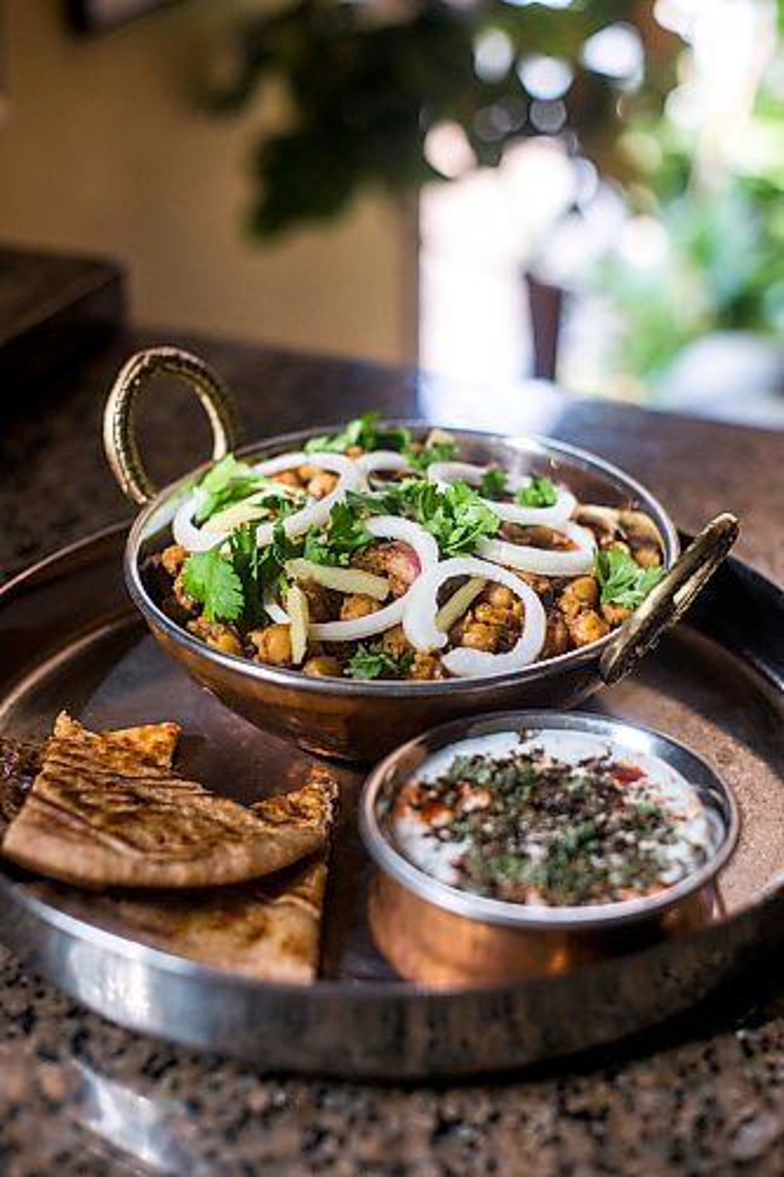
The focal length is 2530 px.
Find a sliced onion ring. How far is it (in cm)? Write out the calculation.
Position in the image: (290, 521)
Edge pixels: (175, 537), (361, 471)
Span in pixels = sqrt((361 - 175)**2 + (537 - 471)**2) = 197 px
Actual span ~ 5.8 cm
Depth = focal length * actual span / span in pixels = 2530 * 5.8 / 197 = 74.5 cm
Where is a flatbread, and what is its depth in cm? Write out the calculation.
Position in the image: (222, 921)
Edge pixels: (34, 893), (319, 928)
Span in pixels = sqrt((319 - 34)**2 + (928 - 893)**2) = 287 px
Actual span ~ 7.2 cm
Depth = focal length * actual span / span in pixels = 2530 * 7.2 / 287 = 63.5 cm
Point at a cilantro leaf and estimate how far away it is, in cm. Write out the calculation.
Position in the image: (448, 514)
Edge pixels: (399, 488), (493, 533)
Span in pixels = sqrt((493 - 399)**2 + (533 - 488)**2) = 104 px
Actual span ~ 3.0 cm
Depth = focal length * actual span / span in pixels = 2530 * 3.0 / 104 = 73.0 cm
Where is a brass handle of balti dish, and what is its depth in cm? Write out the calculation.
Position in the image: (669, 599)
Edge pixels: (603, 679), (735, 519)
Span in pixels = sqrt((735 - 603)**2 + (679 - 519)**2) = 207 px
Actual span ~ 5.6 cm
Depth = focal length * actual span / span in pixels = 2530 * 5.6 / 207 = 68.4 cm
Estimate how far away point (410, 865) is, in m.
0.623
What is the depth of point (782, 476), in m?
0.913
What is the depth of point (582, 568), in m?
0.729
